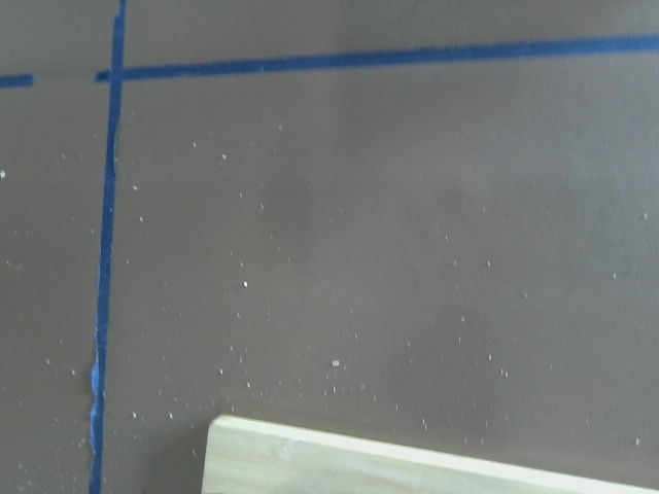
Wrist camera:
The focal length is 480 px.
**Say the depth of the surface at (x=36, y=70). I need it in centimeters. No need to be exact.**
36 cm

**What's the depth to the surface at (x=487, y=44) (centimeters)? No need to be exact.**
30 cm

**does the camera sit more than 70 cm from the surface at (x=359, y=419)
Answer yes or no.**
no

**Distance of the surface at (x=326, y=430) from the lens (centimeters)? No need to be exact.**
31 cm

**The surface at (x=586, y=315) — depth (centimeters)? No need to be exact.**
28 cm

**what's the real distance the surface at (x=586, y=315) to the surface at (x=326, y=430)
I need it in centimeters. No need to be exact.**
18 cm

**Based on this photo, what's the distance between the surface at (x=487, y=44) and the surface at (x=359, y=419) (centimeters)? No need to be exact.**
25 cm

